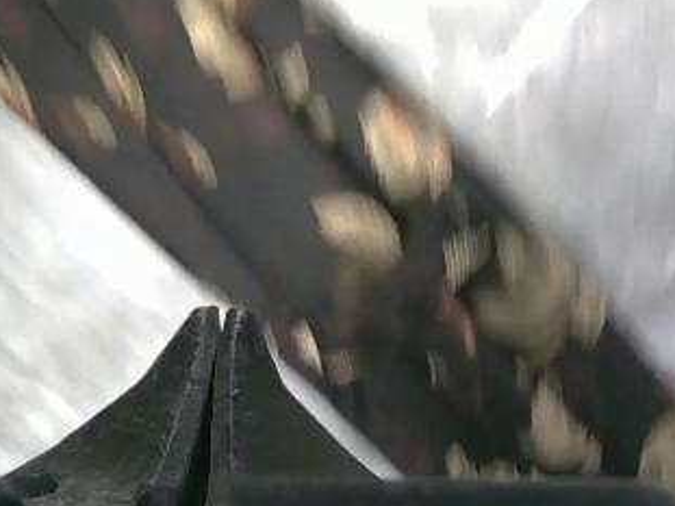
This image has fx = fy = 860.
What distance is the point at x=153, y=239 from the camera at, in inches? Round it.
about 8 in
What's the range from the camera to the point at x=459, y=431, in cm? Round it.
about 21 cm
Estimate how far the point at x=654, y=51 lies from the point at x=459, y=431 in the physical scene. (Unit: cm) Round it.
about 9 cm
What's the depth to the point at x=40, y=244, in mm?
about 216 mm
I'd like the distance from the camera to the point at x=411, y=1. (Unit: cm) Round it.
about 19 cm
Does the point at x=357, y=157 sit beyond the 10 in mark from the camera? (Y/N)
N
